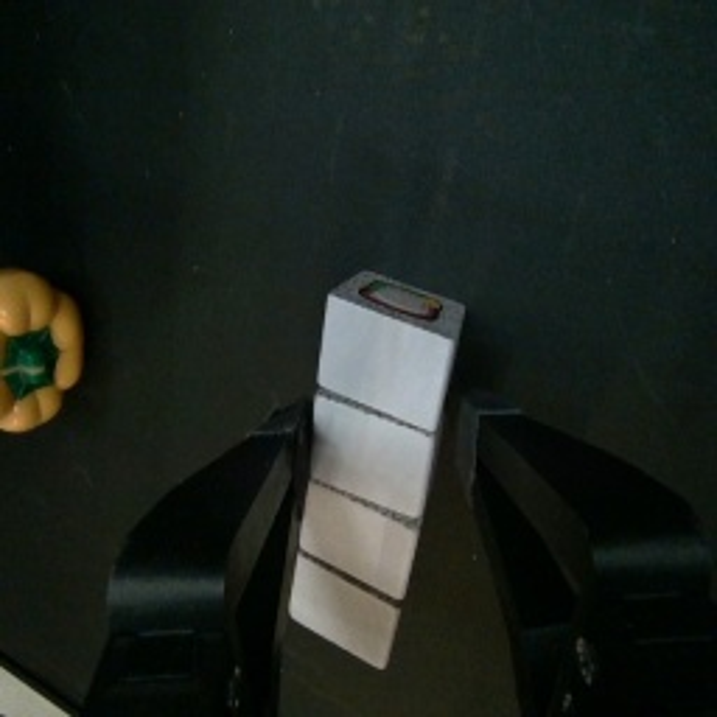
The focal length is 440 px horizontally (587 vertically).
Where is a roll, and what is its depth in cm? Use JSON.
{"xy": [379, 502], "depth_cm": 12.8}
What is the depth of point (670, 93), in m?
0.117
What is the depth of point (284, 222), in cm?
16.0
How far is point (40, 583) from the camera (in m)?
0.251
